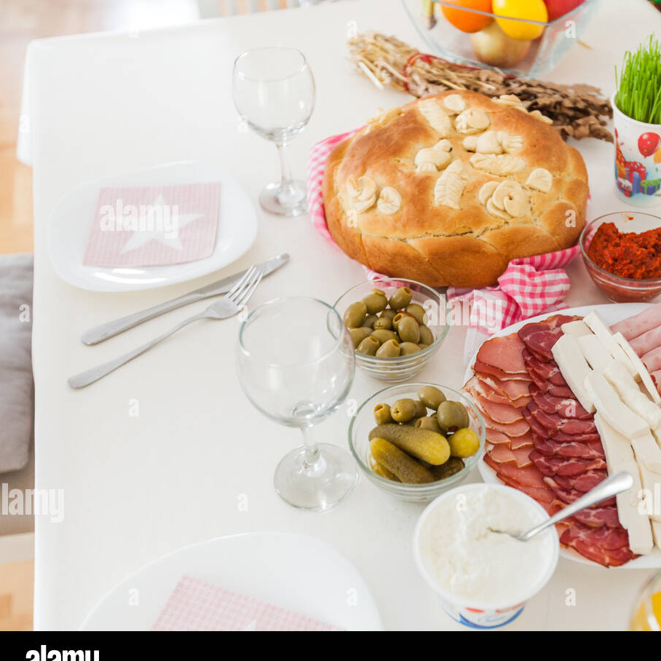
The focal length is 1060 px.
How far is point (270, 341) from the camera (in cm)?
80.2
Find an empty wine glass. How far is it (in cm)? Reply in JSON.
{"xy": [301, 391], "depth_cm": 75.3}
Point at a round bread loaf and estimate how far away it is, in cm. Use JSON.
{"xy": [453, 191], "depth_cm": 95.5}
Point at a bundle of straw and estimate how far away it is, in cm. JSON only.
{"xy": [448, 75], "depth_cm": 120.5}
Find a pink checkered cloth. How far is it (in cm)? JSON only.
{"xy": [481, 303], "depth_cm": 95.3}
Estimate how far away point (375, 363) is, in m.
0.883
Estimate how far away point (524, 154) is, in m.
0.993
